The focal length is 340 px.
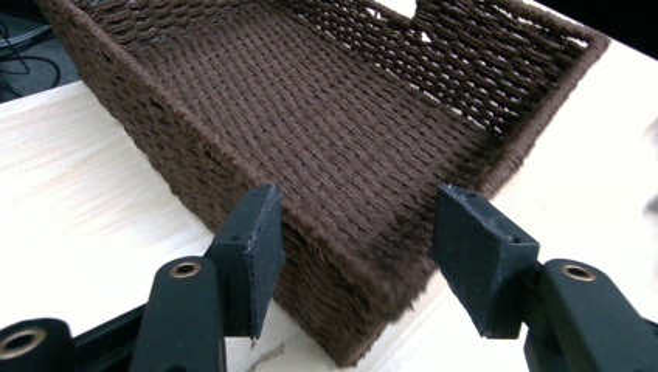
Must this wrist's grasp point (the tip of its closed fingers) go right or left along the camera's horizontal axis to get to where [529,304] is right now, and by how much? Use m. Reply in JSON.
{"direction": "right", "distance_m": 0.033}

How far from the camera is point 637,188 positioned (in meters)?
0.316

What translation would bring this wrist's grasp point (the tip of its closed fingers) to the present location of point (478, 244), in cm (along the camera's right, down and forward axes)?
(2.6, 0.6, -3.4)

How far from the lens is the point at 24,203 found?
259 mm

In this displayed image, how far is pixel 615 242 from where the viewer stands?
0.279 meters

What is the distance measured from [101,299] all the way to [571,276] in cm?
25.9

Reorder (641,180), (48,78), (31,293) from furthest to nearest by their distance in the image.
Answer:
(48,78) → (641,180) → (31,293)

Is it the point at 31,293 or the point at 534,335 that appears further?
the point at 31,293

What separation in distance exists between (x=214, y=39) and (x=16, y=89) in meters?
1.176

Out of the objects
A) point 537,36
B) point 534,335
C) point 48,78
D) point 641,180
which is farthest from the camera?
point 48,78

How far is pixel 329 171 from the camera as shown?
0.293 meters

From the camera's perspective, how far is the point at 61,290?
224mm

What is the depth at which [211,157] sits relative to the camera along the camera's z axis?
0.167 meters

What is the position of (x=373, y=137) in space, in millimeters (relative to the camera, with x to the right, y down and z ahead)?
(42, -47, 322)

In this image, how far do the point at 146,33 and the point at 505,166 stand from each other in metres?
0.384

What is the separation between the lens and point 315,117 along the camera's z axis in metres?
0.332

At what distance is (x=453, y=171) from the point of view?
11.98 inches

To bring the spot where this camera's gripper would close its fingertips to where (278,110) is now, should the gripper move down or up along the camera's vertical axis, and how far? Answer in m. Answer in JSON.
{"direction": "up", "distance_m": 0.082}

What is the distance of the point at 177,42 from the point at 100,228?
235 millimetres

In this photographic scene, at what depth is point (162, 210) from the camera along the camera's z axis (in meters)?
0.264

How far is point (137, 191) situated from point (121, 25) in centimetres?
19.2

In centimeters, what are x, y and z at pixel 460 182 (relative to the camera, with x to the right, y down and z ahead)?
(11.6, -0.4, 29.7)

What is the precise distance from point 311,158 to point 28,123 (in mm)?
262

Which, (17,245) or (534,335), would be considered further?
(17,245)

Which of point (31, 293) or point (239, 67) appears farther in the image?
point (239, 67)

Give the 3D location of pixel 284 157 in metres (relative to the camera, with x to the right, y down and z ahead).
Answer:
(-0.039, -0.026, 0.299)

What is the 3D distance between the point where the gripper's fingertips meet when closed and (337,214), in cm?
15.5
